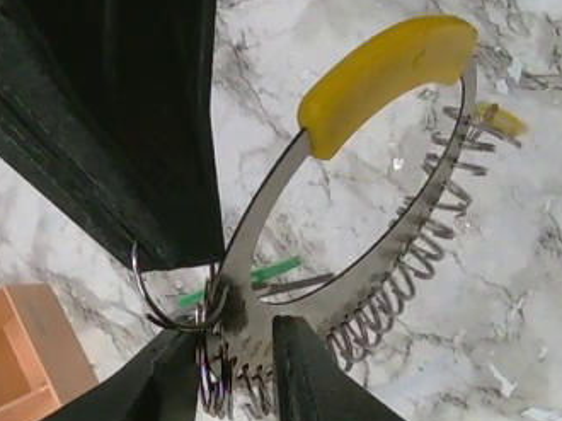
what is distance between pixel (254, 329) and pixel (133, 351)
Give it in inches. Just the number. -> 12.7
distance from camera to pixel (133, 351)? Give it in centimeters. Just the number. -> 45.9
